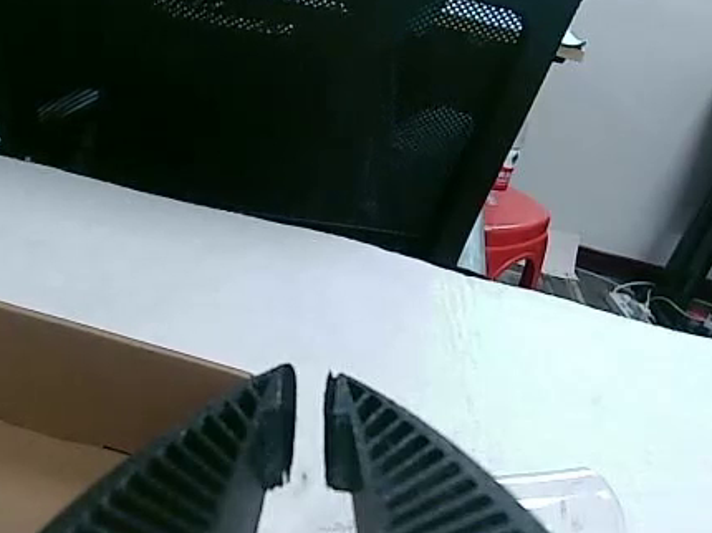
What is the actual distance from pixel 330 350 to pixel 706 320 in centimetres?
169.5

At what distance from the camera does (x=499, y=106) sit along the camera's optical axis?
0.555m

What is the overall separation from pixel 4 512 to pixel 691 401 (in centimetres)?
33.3

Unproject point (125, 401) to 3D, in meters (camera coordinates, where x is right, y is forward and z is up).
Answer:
(-0.087, 0.279, -0.051)

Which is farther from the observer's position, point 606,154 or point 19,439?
point 606,154

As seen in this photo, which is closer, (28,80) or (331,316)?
(331,316)

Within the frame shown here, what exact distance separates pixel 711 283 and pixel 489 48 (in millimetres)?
1621

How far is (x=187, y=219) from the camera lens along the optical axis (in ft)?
1.518

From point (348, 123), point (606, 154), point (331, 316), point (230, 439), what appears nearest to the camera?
point (230, 439)

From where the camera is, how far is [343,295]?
1.392 feet

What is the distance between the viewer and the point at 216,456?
0.352 ft

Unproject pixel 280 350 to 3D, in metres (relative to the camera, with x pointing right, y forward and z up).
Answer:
(-0.037, 0.369, -0.041)

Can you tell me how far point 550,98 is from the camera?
178.1 centimetres

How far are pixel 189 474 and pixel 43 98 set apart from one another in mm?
570

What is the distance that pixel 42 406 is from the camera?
283 millimetres

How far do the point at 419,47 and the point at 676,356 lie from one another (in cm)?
26.6

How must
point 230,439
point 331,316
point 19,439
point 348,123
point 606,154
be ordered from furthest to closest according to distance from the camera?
point 606,154 > point 348,123 > point 331,316 > point 19,439 > point 230,439

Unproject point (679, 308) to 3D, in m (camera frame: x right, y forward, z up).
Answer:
(0.779, 1.867, -0.102)

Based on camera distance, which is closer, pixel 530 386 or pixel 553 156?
pixel 530 386

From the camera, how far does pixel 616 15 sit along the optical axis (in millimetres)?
1675

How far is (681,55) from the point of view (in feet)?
5.591

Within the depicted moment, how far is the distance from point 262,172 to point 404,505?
0.533 metres

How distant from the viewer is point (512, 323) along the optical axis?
43.9cm
